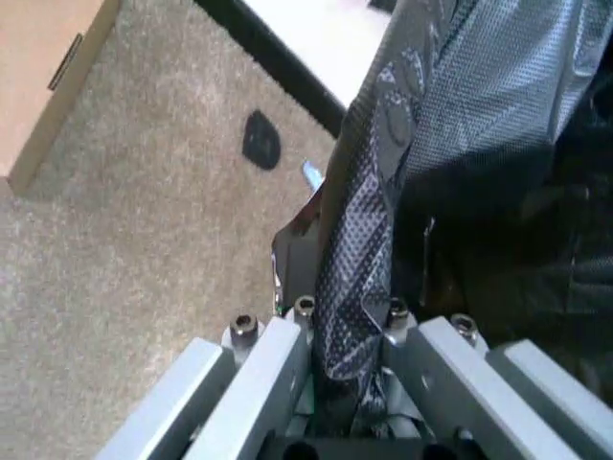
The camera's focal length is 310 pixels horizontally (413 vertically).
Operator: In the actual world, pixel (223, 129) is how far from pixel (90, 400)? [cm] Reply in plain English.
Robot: The distance is about 27.0 cm.
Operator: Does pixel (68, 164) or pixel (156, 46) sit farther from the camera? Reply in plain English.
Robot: Pixel (156, 46) is further away.
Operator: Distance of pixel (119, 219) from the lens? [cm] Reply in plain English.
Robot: About 32.7 cm from the camera.
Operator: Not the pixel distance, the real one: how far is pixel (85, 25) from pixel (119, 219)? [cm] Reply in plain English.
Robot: I'd say 14.0 cm.
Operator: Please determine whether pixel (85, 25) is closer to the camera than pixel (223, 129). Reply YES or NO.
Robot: YES
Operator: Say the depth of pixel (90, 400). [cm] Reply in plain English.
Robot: Approximately 29.2 cm.
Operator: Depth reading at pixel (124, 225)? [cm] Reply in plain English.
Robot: Maybe 32.8 cm.
